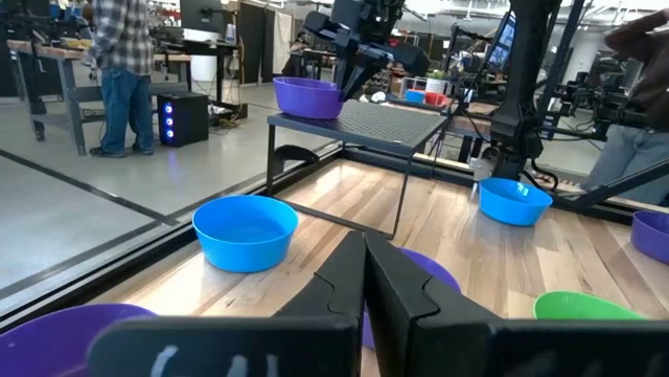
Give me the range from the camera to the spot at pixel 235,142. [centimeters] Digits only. 319
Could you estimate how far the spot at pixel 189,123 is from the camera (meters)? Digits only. 2.88
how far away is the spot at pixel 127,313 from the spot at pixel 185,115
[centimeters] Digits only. 291
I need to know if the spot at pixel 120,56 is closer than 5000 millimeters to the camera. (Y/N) Y
